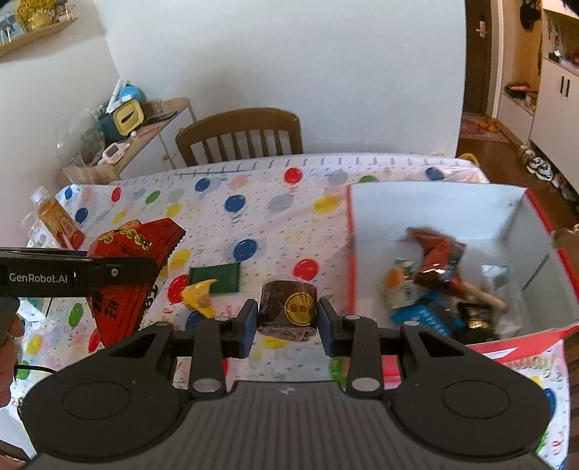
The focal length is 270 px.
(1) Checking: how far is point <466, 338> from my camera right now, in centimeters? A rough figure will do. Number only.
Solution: 23
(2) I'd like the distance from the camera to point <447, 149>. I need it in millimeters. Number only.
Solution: 1098
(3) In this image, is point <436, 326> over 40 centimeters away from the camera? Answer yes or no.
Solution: No.
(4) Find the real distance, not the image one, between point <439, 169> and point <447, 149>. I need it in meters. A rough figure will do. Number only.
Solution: 0.85
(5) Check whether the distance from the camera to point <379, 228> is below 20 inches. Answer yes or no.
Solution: Yes.
